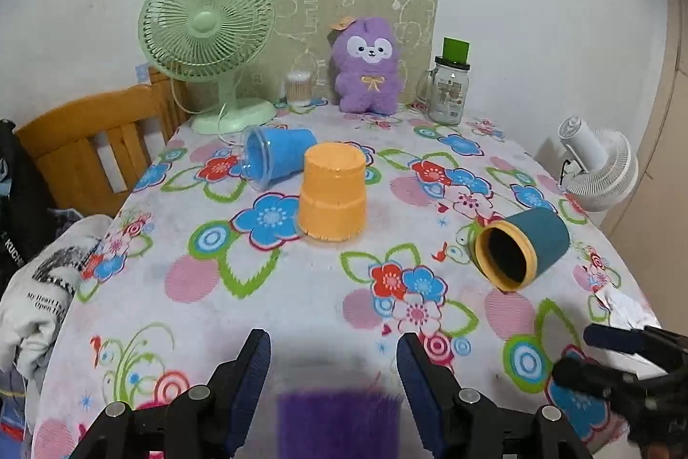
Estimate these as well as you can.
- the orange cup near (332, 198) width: 59mm.
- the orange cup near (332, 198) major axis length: 91mm.
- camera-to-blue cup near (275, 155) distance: 310mm.
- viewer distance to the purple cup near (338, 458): 152mm.
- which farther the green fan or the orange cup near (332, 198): The green fan.
